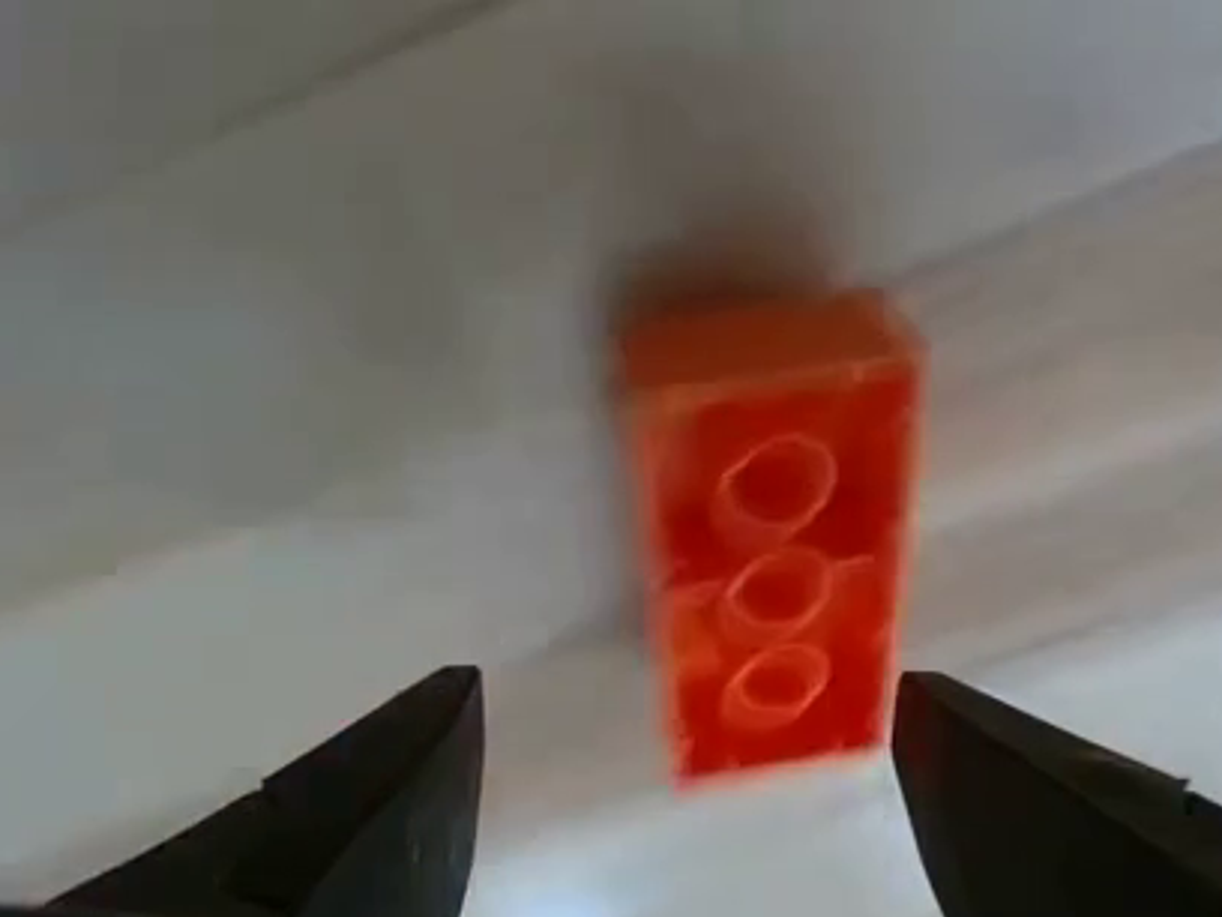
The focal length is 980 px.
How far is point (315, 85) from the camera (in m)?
0.10
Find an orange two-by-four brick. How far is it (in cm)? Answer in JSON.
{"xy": [771, 385], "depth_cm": 10.2}
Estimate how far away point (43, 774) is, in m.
0.15
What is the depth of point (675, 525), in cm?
11.0
